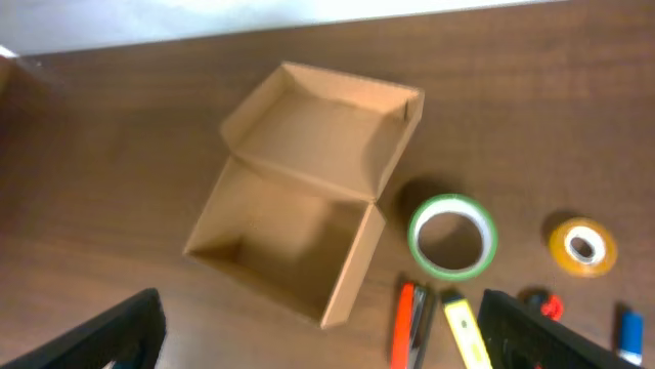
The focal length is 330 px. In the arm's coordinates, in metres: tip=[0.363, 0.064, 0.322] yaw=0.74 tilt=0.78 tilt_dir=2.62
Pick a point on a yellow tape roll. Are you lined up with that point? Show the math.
Yellow tape roll: pixel (590, 264)
Spot straight below the gripper: (404, 292)
Error right in the picture ≈ 0.188 m
Error up in the picture ≈ 0.028 m
Picture right, in the arm's axes = (cos(yaw), sin(yaw)) = (cos(0.74), sin(0.74)) = (0.738, 0.674)
Picture up, in the arm's axes = (-sin(yaw), cos(yaw)) = (-0.674, 0.738)
Move = error right × picture right + error up × picture up = 0.188 × (0.738, 0.674) + 0.028 × (-0.674, 0.738) = (0.120, 0.147) m
New position = tip + move = (0.363, 0.064) + (0.120, 0.147) = (0.483, 0.211) m
Distance to move = √(0.120² + 0.147²) = 0.190 m
Lined up (within 0.02 m)? 0.190 ≥ 0.02, so no
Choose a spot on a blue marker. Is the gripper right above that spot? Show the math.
Blue marker: pixel (630, 319)
Spot straight below the gripper: (404, 292)
Error right in the picture ≈ 0.213 m
Error up in the picture ≈ -0.023 m
Picture right, in the arm's axes = (cos(yaw), sin(yaw)) = (cos(0.74), sin(0.74)) = (0.738, 0.674)
Picture up, in the arm's axes = (-sin(yaw), cos(yaw)) = (-0.674, 0.738)
Move = error right × picture right + error up × picture up = 0.213 × (0.738, 0.674) + (-0.023) × (-0.674, 0.738) = (0.173, 0.127) m
New position = tip + move = (0.363, 0.064) + (0.173, 0.127) = (0.536, 0.191) m
Distance to move = √(0.173² + 0.127²) = 0.215 m
Lined up (within 0.02 m)? 0.215 ≥ 0.02, so no
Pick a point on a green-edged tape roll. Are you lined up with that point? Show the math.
Green-edged tape roll: pixel (444, 204)
Spot straight below the gripper: (404, 292)
Error right in the picture ≈ 0.052 m
Error up in the picture ≈ 0.096 m
Picture right, in the arm's axes = (cos(yaw), sin(yaw)) = (cos(0.74), sin(0.74)) = (0.738, 0.674)
Picture up, in the arm's axes = (-sin(yaw), cos(yaw)) = (-0.674, 0.738)
Move = error right × picture right + error up × picture up = 0.052 × (0.738, 0.674) + 0.096 × (-0.674, 0.738) = (-0.026, 0.106) m
New position = tip + move = (0.363, 0.064) + (-0.026, 0.106) = (0.337, 0.170) m
Distance to move = √((-0.026)² + 0.106²) = 0.109 m
Lined up (within 0.02 m)? 0.109 ≥ 0.02, so no
